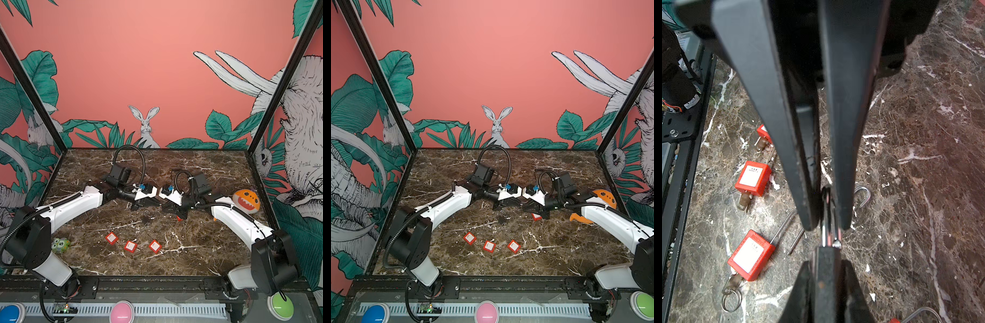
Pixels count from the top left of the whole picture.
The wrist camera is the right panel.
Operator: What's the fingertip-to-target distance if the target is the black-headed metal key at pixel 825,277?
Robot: approximately 27 mm
